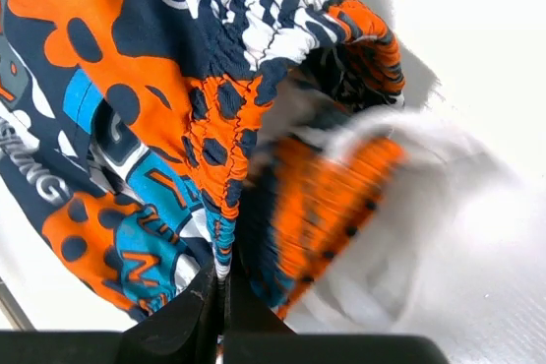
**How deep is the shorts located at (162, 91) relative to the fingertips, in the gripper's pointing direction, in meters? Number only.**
0.030

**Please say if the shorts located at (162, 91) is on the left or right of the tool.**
left

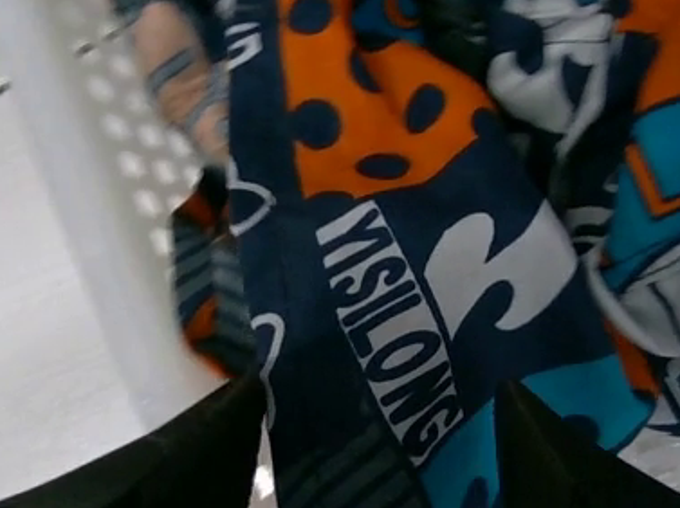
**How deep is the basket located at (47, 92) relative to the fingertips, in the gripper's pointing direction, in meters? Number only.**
0.063

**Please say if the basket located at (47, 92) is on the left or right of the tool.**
left

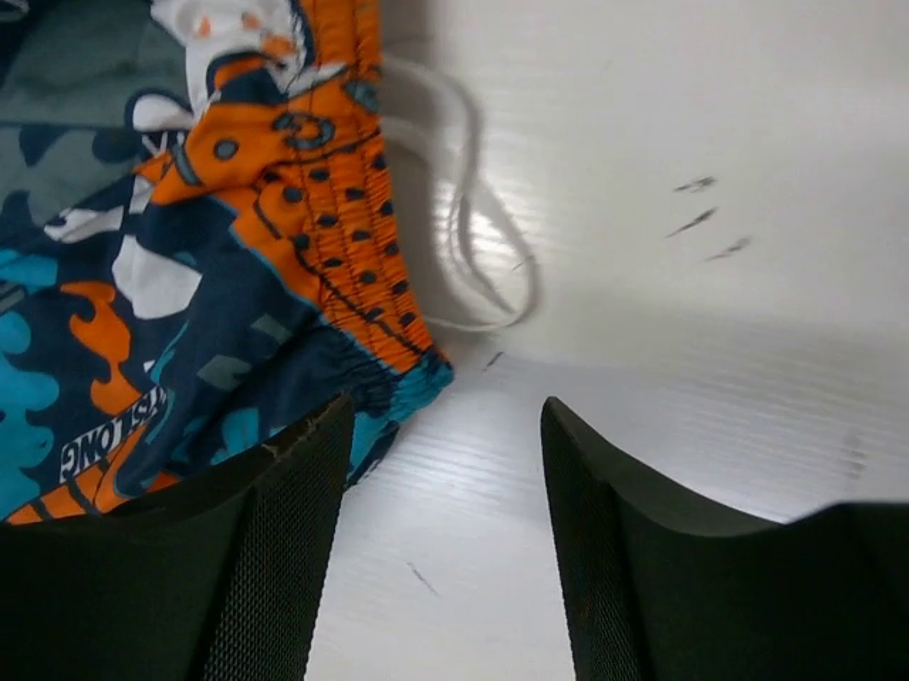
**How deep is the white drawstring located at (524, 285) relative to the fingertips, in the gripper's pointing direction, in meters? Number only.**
0.061

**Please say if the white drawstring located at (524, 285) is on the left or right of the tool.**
right

